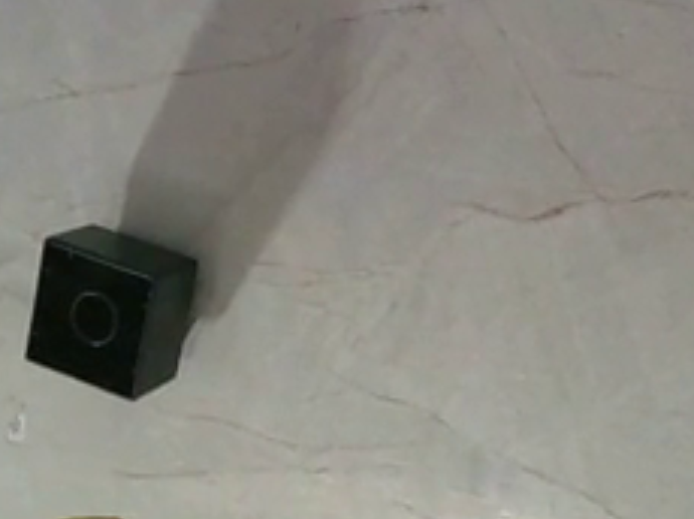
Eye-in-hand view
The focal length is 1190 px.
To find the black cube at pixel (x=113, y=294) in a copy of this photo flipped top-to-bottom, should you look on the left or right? left
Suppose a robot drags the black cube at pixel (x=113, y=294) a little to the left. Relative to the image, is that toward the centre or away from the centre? away from the centre
